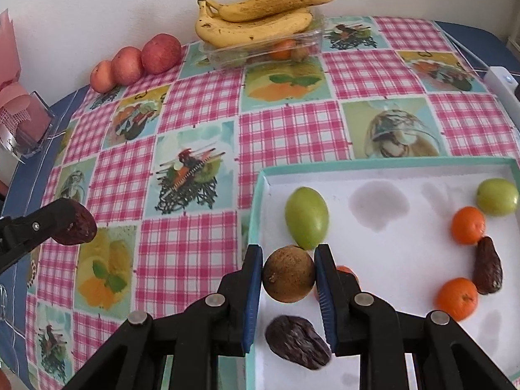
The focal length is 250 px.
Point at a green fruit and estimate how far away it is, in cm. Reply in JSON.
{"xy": [306, 218], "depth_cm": 20.4}
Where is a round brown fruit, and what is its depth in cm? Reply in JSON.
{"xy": [288, 273], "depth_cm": 10.8}
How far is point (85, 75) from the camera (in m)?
0.452
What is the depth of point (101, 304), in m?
0.222
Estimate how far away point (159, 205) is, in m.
0.273
